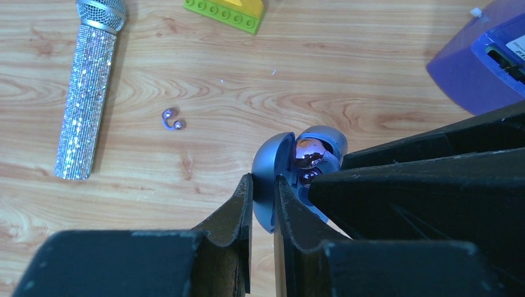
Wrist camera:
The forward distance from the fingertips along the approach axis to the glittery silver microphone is 0.227 meters.
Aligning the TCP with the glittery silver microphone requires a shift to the left.
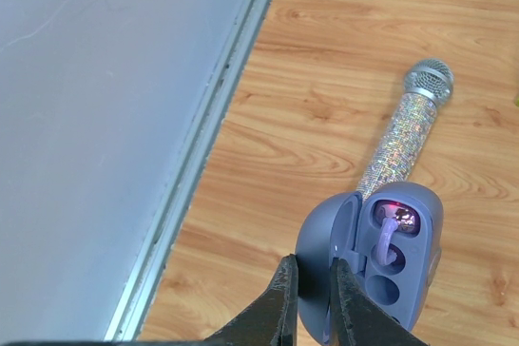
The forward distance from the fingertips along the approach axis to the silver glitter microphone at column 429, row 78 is 0.282 meters.
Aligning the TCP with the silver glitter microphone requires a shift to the right.
